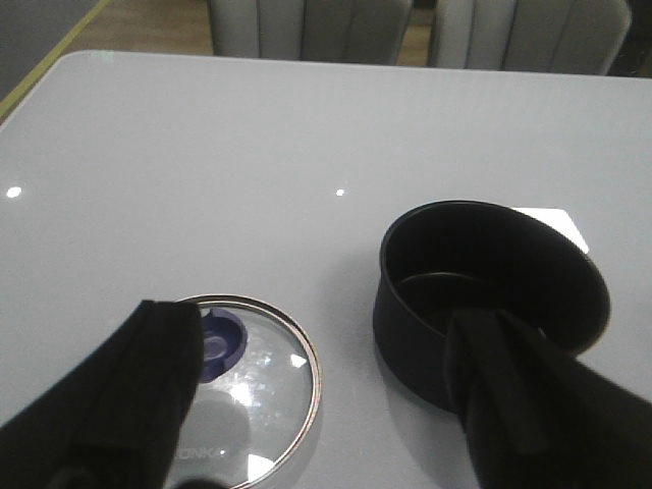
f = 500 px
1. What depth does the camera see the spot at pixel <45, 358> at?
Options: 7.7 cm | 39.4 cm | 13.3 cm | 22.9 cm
39.4 cm
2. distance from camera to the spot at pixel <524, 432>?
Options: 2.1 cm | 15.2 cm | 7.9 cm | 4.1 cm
7.9 cm
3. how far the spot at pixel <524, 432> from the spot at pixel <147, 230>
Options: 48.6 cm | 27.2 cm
48.6 cm
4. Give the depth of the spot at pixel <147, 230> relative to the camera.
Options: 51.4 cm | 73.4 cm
51.4 cm
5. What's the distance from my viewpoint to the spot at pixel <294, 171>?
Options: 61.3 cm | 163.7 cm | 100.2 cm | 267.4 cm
61.3 cm
